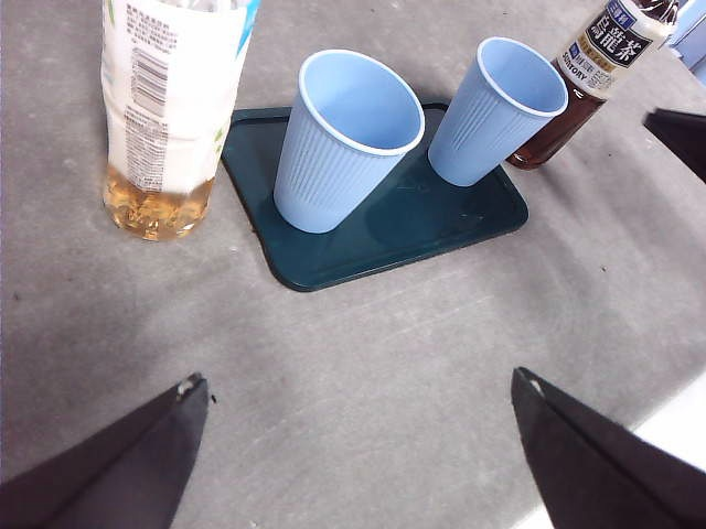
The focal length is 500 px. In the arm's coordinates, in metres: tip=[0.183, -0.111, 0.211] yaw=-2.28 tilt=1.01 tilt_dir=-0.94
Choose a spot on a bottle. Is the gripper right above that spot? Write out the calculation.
Bottle: pixel (629, 28)
Spot straight below the gripper: (241, 515)
Error right in the picture ≈ 0.227 m
Error up in the picture ≈ 0.322 m
Picture right, in the arm's axes = (cos(yaw), sin(yaw)) = (cos(-2.28), sin(-2.28)) = (-0.651, -0.759)
Picture up, in the arm's axes = (-sin(yaw), cos(yaw)) = (0.759, -0.651)
Move = error right × picture right + error up × picture up = 0.227 × (-0.651, -0.759) + 0.322 × (0.759, -0.651) = (0.097, -0.382) m
Target = tip + move = (0.183, -0.111) + (0.097, -0.382) = (0.280, -0.493) m
Length of the move = √(0.097² + (-0.382)²) = 0.394 m
Lined up (within 0.02 m)? 0.394 ≥ 0.02, so no
